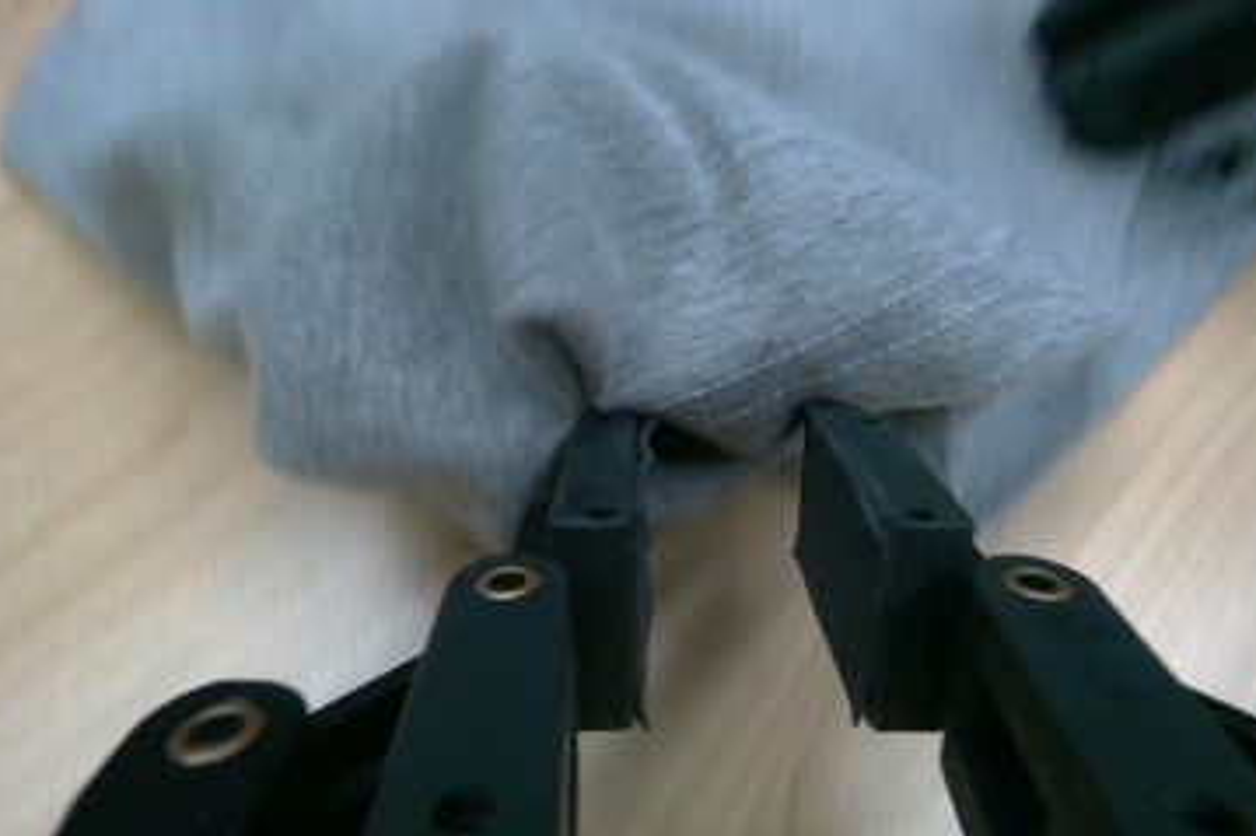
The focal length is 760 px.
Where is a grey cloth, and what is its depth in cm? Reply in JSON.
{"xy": [509, 215], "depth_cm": 9.6}
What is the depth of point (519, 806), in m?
0.048
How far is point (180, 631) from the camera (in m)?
0.126
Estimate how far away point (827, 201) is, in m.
0.099
